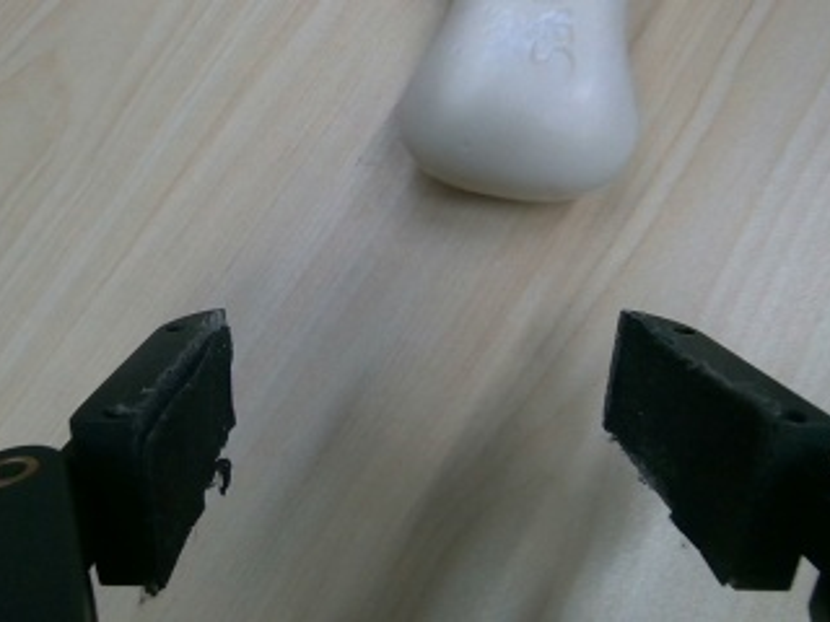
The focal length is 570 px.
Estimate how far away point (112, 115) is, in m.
0.162
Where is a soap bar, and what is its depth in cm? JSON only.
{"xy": [517, 115], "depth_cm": 11.4}
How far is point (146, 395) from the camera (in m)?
0.070
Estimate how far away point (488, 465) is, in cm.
12.7
